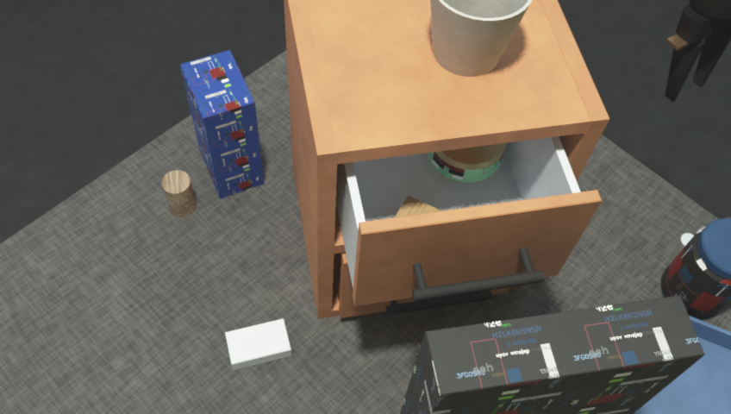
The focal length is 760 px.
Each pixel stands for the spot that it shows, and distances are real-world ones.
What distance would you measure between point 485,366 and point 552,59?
12.05 inches

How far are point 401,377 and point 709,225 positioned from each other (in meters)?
0.41

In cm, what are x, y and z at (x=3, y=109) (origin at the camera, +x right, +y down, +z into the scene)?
(-104.5, -28.2, 219.7)

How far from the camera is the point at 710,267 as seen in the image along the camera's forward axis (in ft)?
2.92

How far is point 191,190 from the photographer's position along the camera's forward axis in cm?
99.1

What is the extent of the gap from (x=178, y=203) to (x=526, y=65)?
0.50 m

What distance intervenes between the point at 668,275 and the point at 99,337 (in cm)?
71.7

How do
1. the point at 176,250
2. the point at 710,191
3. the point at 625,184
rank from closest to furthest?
the point at 176,250 → the point at 625,184 → the point at 710,191

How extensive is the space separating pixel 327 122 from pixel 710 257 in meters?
0.50

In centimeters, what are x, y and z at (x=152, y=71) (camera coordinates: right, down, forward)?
(-64.4, -41.0, 229.9)

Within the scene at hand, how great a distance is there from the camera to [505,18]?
2.065 ft

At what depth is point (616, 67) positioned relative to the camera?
2404mm

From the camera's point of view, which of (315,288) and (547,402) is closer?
(547,402)

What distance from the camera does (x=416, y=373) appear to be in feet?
2.21

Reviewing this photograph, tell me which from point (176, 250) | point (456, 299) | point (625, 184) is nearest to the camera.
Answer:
point (456, 299)

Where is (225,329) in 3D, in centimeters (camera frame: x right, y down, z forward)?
(-17.3, 15.1, 93.9)

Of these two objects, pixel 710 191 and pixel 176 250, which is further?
pixel 710 191

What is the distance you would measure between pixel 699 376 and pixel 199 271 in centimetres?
63.8

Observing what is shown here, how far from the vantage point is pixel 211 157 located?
952mm

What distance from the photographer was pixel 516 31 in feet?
2.43

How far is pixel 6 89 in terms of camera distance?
7.332 feet

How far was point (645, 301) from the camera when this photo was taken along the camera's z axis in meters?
0.63

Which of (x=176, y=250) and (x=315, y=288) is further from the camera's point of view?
(x=176, y=250)
